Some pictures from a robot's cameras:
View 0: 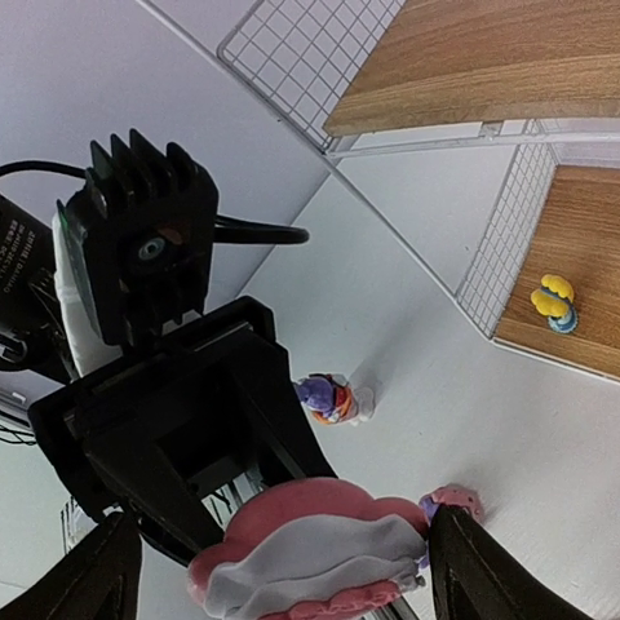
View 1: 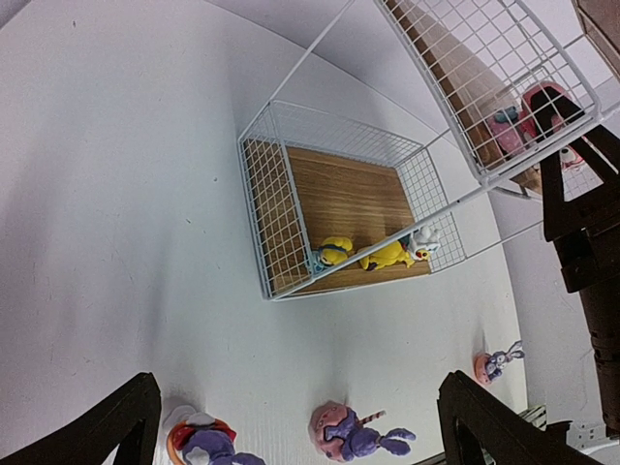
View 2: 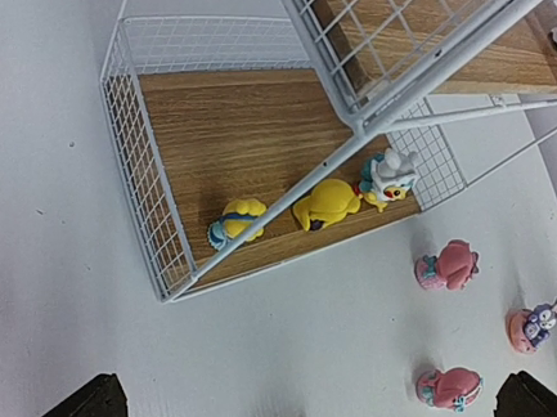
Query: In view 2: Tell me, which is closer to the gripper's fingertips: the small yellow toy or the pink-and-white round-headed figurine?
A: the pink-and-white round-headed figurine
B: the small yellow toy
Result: B
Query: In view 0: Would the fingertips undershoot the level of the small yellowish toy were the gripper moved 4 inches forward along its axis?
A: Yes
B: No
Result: A
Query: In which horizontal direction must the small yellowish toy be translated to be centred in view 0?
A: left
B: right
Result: A
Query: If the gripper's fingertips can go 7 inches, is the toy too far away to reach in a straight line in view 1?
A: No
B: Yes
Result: B
